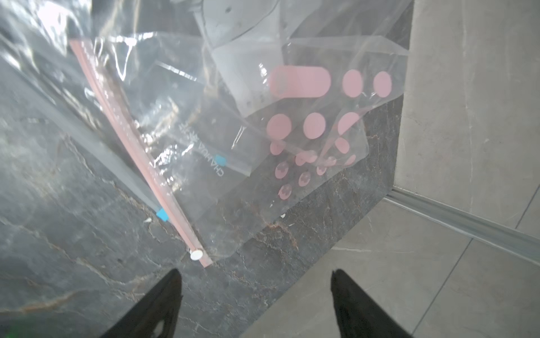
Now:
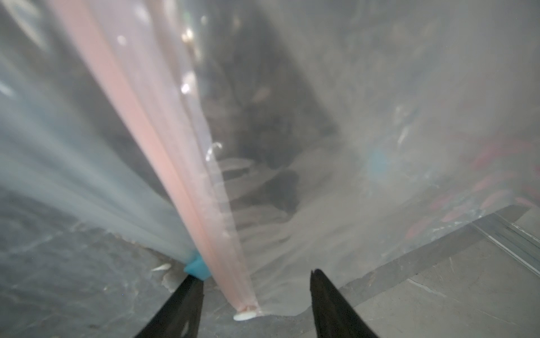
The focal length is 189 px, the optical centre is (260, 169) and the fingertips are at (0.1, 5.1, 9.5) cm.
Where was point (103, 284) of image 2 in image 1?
[125, 229]
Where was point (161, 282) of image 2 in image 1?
[148, 230]
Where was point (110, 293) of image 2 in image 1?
[127, 235]
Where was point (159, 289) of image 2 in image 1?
[148, 235]
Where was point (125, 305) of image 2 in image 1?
[133, 245]
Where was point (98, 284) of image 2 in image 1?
[123, 229]
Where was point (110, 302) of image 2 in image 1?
[127, 242]
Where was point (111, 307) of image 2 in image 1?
[127, 246]
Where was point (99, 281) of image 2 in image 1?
[124, 227]
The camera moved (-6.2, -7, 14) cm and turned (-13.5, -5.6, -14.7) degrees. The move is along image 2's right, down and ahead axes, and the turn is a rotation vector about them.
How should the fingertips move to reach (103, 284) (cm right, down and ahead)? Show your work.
In image 1: (125, 229)
Lens distortion: small
With the camera's turn undone = (125, 229) rotated by (13.5, 5.6, 14.7) degrees = (150, 150)
Shift in y = 150 - 284 = -134 px
Pixels from centre = 150 - 169 = -19 px
Depth = (focal length * move down - pixels from centre * move ahead) / shift = (189 * (-7) - (-19) * 14) / (-134) = (-1323 - (-266)) / (-134) = -1057 / (-134) = 7.9 cm
Right of the camera ≈ -6.5 cm
Down from the camera ≈ 4.4 cm
From the fingertips = (right, down, depth) - fingertips = (-6.5, 4.4, 7.9) - (0.1, 5.1, 9.5) = (-6.6, -0.7, -1.6) cm
Between the fingers? no
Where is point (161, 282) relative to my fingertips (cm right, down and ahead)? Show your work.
In image 1: (148, 230)
Lens distortion: small
With the camera's turn undone = (148, 230) rotated by (13.5, 5.6, 14.7) degrees = (169, 157)
Shift in y = 157 - 282 = -125 px
Pixels from centre = 157 - 169 = -12 px
Depth = (focal length * move down - pixels from centre * move ahead) / shift = (189 * (-7) - (-12) * 14) / (-125) = (-1323 - (-168)) / (-125) = -1155 / (-125) = 9.2 cm
Right of the camera ≈ -4.8 cm
Down from the camera ≈ 5.1 cm
From the fingertips = (right, down, depth) - fingertips = (-4.8, 5.1, 9.2) - (0.1, 5.1, 9.5) = (-4.9, 0.0, -0.3) cm
Between the fingers? maybe
